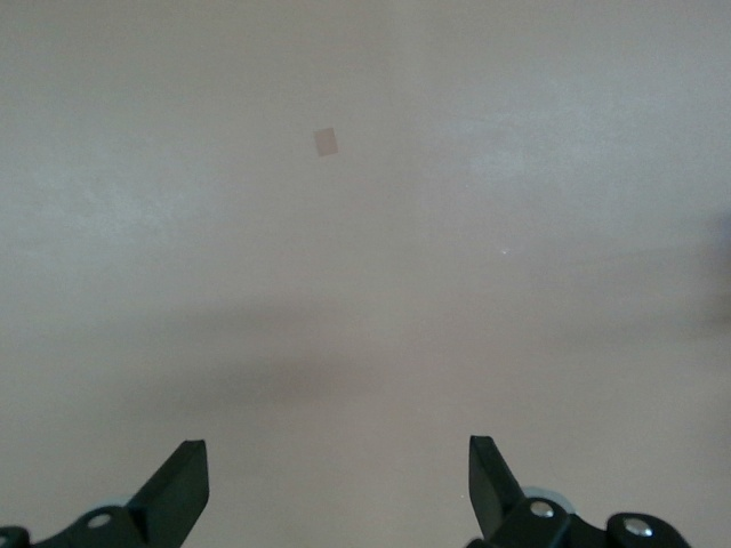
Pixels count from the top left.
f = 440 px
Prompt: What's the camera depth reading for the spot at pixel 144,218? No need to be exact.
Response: The camera is 533mm from the spot at pixel 144,218.

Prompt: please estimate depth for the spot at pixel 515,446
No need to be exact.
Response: It's about 554mm away.

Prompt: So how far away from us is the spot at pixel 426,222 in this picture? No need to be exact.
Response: The spot at pixel 426,222 sits about 519mm away.

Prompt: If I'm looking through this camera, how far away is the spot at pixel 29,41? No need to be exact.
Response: The camera is 509mm from the spot at pixel 29,41.

